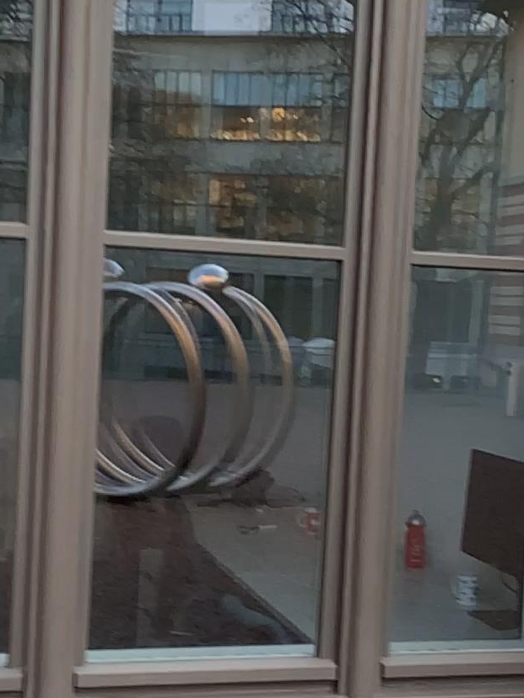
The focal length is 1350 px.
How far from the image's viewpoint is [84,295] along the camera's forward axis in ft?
7.44

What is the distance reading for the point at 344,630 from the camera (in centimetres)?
247

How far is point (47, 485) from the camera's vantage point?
2275 mm

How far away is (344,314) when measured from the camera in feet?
7.84

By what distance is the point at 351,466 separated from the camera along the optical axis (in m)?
2.41

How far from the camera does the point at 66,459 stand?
2273 mm

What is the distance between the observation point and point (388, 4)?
7.99ft

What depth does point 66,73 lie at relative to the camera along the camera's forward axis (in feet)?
7.36
